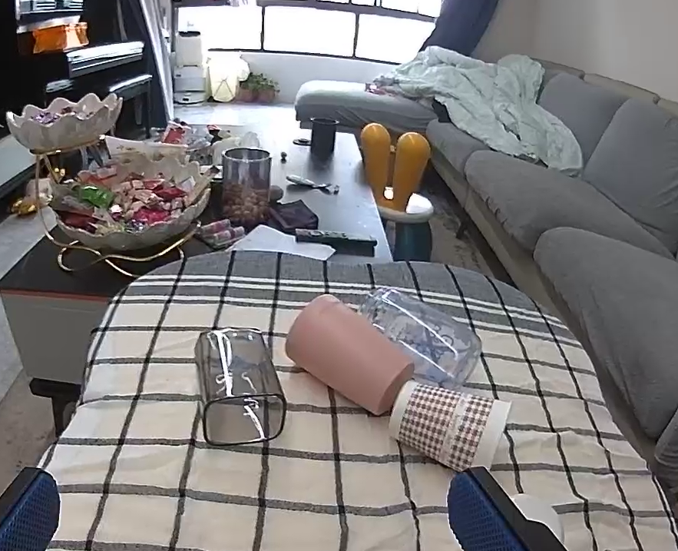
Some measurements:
Operator: Tell me if pixel 125,374 is beyond 29 centimetres from the camera.
Robot: yep
Operator: At what distance from the camera does pixel 656,323 appear, in cm? No need to be exact. Spell it out.
Robot: eighty-four centimetres
Operator: How much more depth does pixel 590,58 have than pixel 23,440, in cm? No need to be exact. Spell it out.
Robot: one hundred fifty centimetres
Operator: Need the closer of pixel 98,57 and pixel 167,397 to the camera.
Robot: pixel 167,397
Operator: At what distance from the camera does pixel 167,355 appear, in cm? No need to be exact. Spell it out.
Robot: forty-five centimetres
Operator: If I drew a straight line from pixel 590,58 to pixel 656,323, how long would it be, in cm? No need to be exact. Spell it out.
Robot: two hundred twenty-two centimetres
